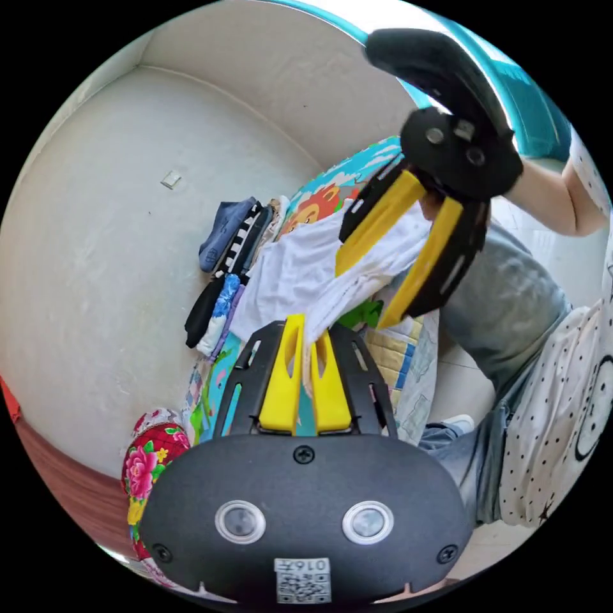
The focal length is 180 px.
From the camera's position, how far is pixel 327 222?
0.461 meters

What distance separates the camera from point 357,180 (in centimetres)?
48.4

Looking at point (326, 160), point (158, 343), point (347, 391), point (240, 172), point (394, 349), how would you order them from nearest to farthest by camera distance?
point (347, 391) → point (394, 349) → point (158, 343) → point (240, 172) → point (326, 160)

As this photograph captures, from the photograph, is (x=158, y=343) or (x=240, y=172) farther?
(x=240, y=172)

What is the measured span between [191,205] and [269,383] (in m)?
1.369

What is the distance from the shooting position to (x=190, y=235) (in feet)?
3.147

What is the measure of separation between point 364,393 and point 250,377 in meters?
0.051

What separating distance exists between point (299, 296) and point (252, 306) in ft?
0.848

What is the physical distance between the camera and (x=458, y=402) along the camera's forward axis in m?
0.537

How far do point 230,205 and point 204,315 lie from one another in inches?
24.54

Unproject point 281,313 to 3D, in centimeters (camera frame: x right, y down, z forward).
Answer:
(-7.3, 0.3, 44.7)

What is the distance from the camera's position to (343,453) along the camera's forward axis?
1.78 inches

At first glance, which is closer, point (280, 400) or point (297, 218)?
point (280, 400)

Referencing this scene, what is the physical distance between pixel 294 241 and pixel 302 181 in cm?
136.2

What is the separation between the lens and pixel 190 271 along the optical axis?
99.6 cm

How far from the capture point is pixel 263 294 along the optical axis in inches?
22.14

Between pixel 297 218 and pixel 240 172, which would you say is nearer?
pixel 297 218

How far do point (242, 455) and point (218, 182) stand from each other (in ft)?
4.985

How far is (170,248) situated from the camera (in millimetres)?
889

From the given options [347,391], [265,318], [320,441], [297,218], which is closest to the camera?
[320,441]

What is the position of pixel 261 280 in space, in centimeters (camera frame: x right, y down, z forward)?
(-17.1, -11.2, 60.9)

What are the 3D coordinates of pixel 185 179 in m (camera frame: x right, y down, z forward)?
(-0.858, -0.912, 0.847)

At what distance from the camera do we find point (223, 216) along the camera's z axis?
862 mm
